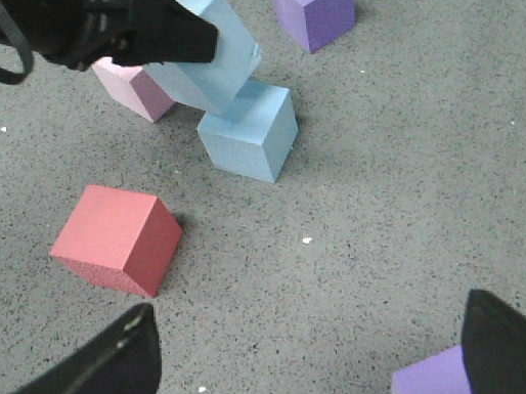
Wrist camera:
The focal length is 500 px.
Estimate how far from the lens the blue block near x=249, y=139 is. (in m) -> It's 0.399 m away.
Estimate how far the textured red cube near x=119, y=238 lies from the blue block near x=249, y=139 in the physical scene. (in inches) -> Estimated: 4.8 in.
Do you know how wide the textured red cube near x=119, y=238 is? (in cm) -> I'd put it at 8.2 cm.
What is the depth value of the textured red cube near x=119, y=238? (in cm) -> I'd say 36.6 cm.
